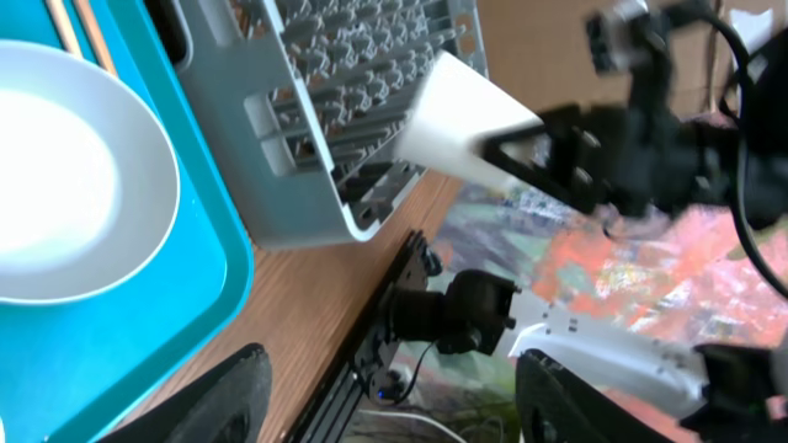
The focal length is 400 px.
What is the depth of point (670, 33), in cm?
23.3
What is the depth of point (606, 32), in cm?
25.2
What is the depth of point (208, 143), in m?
0.313
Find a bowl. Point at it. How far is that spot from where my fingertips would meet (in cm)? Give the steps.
Where the fingertips would meet: pixel (391, 364), depth ≈ 9.5 cm
Bowl: pixel (89, 161), depth ≈ 23.7 cm
Ahead = object depth - fingertip depth = 23.7 - 9.5 = 14.2 cm
Right of the fingertips ≈ -18.2 cm
Down from the fingertips ≈ -7.0 cm
Distance = sqrt(ahead^2 + right^2 + down^2) = sqrt(14.2^2 + (-18.2)^2 + (-7.0)^2) = 24.1 cm
